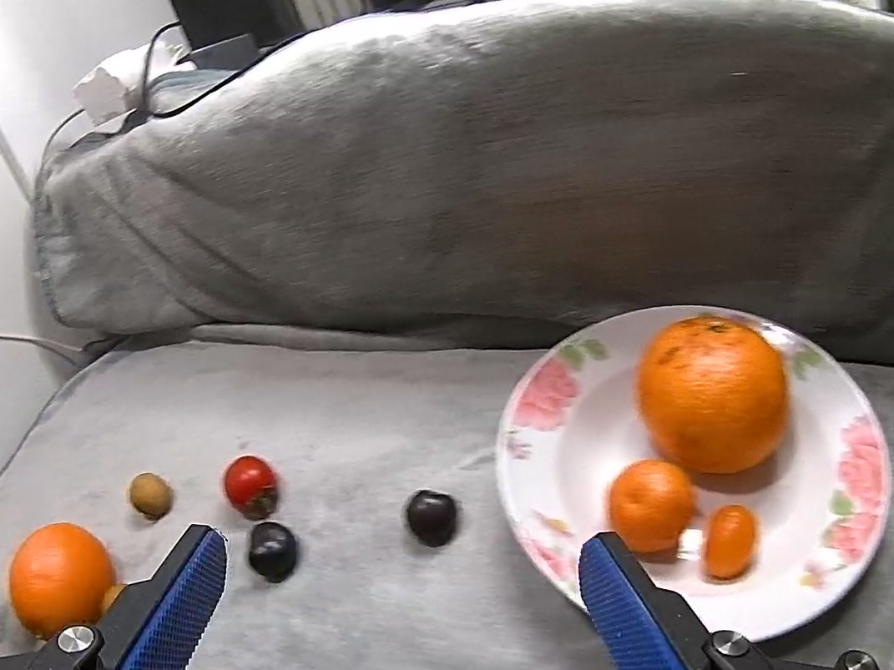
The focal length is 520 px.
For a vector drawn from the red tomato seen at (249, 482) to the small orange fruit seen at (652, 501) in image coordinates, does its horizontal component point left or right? right
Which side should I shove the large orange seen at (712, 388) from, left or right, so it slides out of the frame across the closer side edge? left
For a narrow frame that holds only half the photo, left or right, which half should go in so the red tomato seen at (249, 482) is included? left
